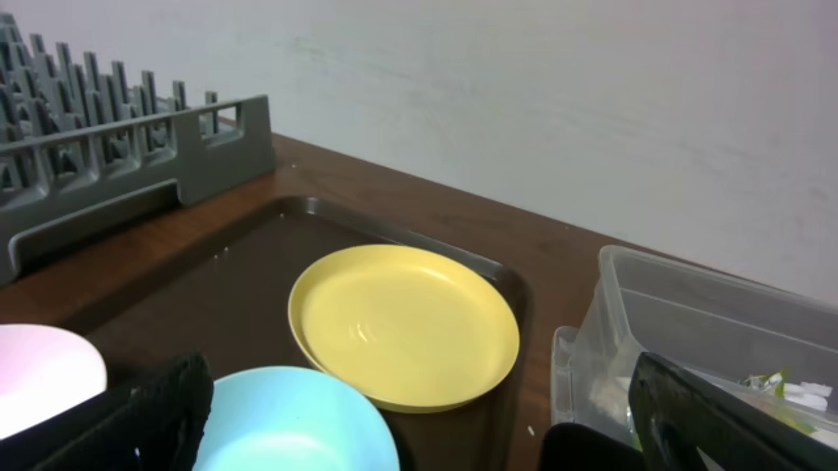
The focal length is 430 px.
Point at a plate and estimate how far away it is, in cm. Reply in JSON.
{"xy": [406, 327], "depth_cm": 35.1}
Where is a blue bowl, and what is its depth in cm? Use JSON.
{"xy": [292, 420], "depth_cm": 24.3}
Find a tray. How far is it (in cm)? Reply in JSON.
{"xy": [216, 314], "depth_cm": 32.8}
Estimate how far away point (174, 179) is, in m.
0.430
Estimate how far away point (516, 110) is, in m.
0.559
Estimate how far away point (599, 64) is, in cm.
50.7
